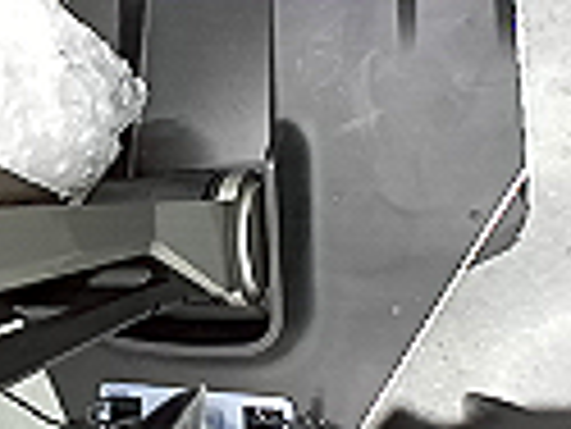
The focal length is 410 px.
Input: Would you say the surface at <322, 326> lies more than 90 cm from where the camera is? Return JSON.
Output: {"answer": false}
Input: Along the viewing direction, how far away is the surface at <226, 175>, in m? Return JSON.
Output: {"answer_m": 0.339}
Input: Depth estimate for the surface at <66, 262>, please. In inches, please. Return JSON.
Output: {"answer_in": 7.4}
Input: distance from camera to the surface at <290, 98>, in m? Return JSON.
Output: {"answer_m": 0.400}
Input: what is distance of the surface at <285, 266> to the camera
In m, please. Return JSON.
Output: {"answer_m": 0.384}
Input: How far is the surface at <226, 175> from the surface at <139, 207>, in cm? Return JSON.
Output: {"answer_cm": 10.9}
